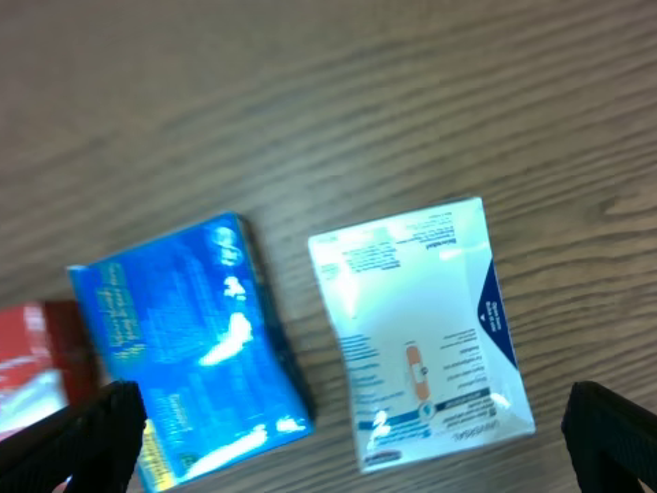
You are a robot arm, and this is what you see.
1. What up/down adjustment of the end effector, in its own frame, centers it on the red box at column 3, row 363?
Move 68 mm down.
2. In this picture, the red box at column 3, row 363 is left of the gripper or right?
Pretty sure it's left.
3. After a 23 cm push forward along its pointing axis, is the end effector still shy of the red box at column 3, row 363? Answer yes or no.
no
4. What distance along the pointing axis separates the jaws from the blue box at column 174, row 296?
Close to 107 mm.
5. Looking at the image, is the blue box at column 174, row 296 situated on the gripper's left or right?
From what I can see, left.
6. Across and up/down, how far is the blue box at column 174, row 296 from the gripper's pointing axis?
Shift 82 mm left and 37 mm down.
